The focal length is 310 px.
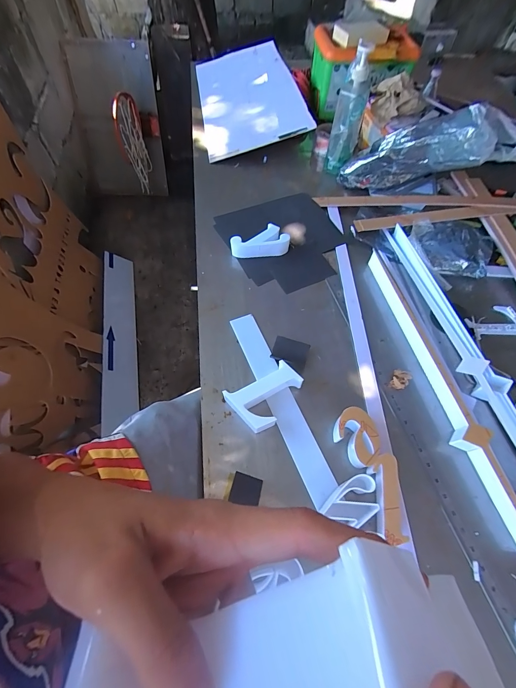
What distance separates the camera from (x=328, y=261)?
30.15 inches

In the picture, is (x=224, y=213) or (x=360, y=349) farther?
(x=224, y=213)

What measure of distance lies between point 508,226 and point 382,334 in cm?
48.8

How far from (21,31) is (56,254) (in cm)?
137.7

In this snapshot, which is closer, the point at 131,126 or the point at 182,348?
the point at 182,348

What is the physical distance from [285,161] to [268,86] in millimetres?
360

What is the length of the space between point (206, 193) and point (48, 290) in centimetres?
83.6

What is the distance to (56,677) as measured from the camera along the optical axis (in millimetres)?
244

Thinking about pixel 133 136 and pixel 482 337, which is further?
pixel 133 136

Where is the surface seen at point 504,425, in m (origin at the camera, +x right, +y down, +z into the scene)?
(0.438, 0.145, 0.555)

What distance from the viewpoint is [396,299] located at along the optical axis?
675 millimetres

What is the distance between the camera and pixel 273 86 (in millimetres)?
1090

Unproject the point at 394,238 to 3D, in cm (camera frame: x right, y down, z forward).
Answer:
(34.7, -26.8, 79.5)

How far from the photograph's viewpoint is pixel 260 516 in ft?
0.420

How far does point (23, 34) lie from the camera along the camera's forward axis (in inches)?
67.67

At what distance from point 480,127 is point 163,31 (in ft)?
6.849

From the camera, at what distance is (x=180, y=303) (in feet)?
5.631

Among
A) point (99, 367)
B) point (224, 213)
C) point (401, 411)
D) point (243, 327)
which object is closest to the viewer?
point (401, 411)

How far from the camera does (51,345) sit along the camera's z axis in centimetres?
120.4

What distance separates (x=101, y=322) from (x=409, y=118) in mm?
1438

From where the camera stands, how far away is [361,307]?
0.698 metres

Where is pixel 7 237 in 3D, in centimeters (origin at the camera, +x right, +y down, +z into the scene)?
(-89.8, -38.1, 111.9)

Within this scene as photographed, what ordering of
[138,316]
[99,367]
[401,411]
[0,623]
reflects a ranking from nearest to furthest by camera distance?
[0,623]
[401,411]
[99,367]
[138,316]
